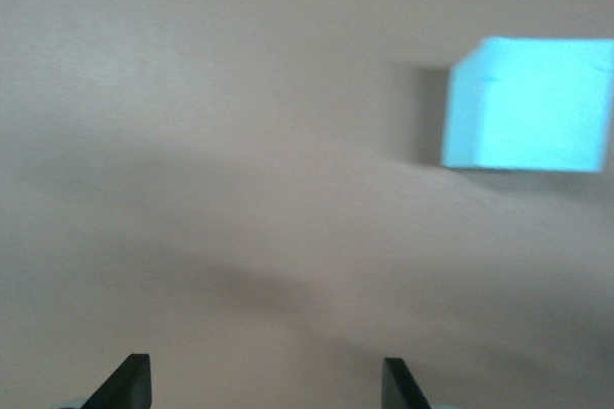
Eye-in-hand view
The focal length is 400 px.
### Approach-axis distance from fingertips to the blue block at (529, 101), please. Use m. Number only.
0.045

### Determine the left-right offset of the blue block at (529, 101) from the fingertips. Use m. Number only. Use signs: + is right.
0.130

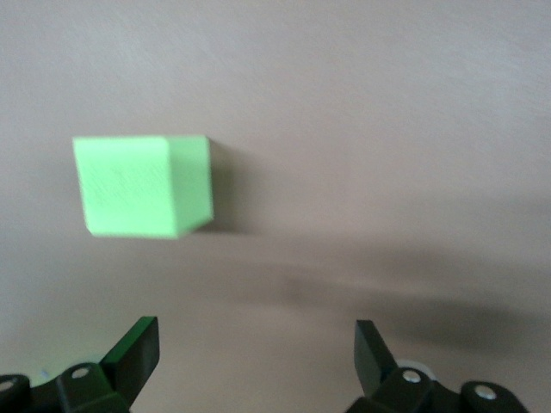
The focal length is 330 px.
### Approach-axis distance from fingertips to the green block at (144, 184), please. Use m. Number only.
0.036

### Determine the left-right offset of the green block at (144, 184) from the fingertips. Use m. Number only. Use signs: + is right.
-0.068

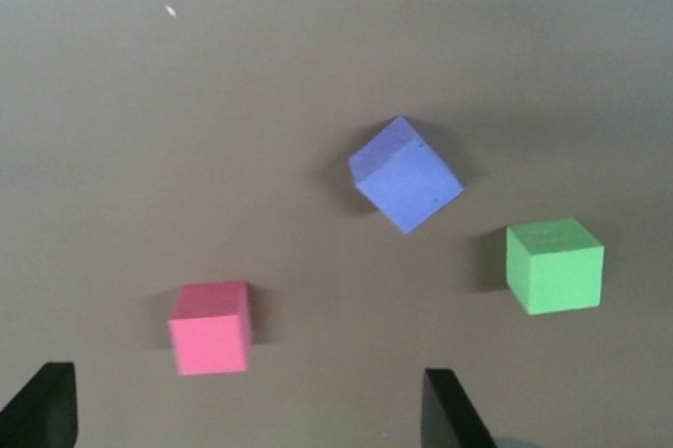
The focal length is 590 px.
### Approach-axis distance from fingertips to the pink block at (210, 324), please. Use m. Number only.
0.341

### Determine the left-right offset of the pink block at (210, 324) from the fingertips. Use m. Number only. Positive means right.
-0.057

